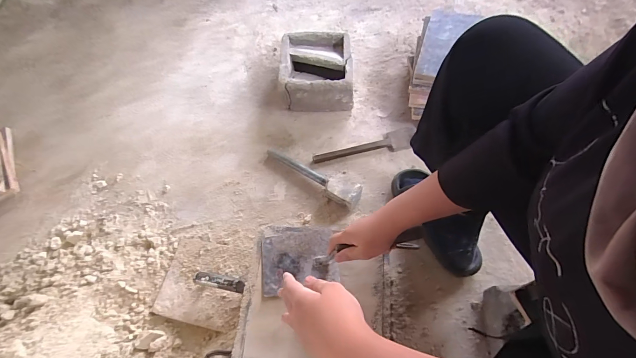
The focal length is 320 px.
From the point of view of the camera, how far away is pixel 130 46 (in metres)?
1.051

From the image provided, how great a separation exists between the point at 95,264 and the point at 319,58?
2.361ft

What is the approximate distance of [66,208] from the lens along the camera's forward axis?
0.805 metres

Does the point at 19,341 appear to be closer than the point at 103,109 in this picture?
Yes

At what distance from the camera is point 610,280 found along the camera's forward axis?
184 millimetres

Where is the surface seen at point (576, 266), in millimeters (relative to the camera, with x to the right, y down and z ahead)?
(188, 64, 233)

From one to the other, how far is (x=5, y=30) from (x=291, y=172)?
47.50 inches

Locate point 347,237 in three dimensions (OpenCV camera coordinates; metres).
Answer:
(0.046, 0.091, 0.499)

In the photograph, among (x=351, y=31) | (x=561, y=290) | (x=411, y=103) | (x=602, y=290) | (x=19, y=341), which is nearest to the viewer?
(x=602, y=290)

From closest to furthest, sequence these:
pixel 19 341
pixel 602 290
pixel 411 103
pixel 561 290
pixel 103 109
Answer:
pixel 602 290
pixel 561 290
pixel 19 341
pixel 411 103
pixel 103 109

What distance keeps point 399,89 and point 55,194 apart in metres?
0.952

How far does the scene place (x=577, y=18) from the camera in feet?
3.266

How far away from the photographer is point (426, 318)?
2.074ft

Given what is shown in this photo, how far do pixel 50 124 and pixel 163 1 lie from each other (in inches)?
22.88

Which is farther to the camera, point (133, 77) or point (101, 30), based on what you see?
point (101, 30)

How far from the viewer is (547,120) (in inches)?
12.60

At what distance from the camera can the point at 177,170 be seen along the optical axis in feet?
2.691

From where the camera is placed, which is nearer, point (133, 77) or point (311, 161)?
point (311, 161)

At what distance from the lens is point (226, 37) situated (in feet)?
3.382

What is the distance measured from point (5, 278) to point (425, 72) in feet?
3.533

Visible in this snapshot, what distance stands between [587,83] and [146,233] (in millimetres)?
815

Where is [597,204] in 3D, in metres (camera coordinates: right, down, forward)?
(0.179, 0.017, 0.205)

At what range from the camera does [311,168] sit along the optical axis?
0.800m
